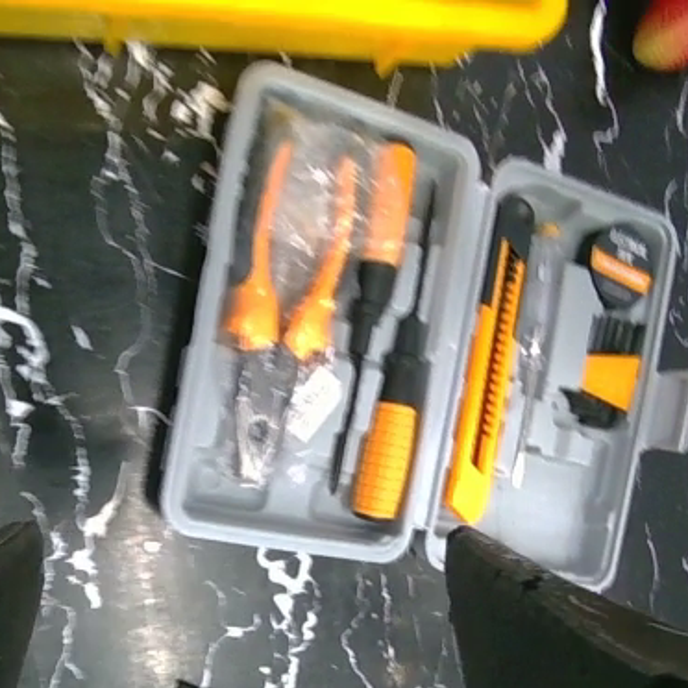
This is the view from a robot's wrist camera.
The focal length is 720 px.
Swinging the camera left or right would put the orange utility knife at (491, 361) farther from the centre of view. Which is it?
left
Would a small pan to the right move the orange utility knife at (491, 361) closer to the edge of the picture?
no
